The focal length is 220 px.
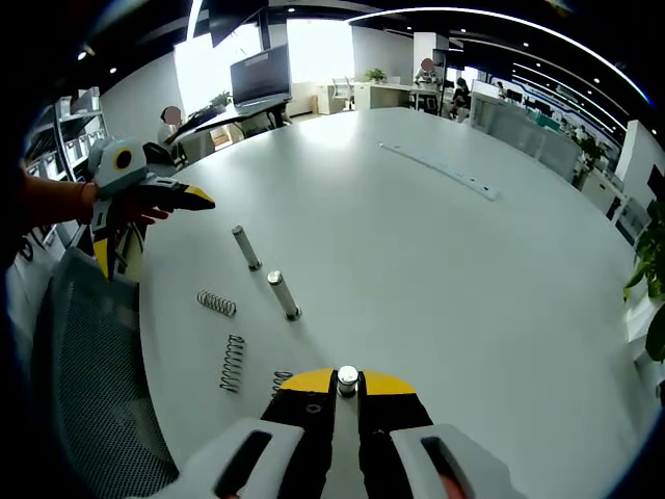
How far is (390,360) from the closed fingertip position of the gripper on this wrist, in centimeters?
6.0

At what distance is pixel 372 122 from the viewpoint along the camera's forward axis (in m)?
0.66

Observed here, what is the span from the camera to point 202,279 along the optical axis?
23.7 centimetres

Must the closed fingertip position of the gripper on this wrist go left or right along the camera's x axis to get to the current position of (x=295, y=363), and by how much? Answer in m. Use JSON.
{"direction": "left", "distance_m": 0.044}

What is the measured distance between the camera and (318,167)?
40.4 centimetres

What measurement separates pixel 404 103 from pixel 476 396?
14.521 ft

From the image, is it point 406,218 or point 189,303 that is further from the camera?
point 406,218

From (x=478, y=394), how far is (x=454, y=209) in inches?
10.29

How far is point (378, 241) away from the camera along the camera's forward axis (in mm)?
260

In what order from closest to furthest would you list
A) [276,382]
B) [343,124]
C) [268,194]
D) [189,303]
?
[276,382] < [189,303] < [268,194] < [343,124]

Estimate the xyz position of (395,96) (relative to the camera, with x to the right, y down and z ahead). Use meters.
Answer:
(0.933, -2.986, 2.936)

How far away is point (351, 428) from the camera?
13.5 centimetres

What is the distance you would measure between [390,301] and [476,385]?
116 mm

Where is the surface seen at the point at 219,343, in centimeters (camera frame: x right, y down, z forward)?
(-12.0, 7.6, 18.4)

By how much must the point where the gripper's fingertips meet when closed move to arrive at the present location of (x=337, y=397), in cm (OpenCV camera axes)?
(-0.8, 4.2, 2.7)

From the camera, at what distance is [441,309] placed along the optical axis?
198mm

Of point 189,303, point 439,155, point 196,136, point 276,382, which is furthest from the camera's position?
point 196,136

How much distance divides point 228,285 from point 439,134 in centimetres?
72.2

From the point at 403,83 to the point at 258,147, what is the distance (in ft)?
16.35

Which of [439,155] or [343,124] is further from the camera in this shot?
[343,124]

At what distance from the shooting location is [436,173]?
0.38 meters

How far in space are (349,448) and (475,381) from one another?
0.12 metres

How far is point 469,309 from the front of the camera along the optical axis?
0.638 feet

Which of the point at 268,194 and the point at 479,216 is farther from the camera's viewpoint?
the point at 268,194

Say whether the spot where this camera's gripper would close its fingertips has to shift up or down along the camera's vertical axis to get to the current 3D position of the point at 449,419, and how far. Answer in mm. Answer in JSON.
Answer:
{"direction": "down", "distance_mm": 62}

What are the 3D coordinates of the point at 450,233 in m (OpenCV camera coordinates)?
(0.144, -0.044, 0.266)

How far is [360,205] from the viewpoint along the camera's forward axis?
31.2 centimetres
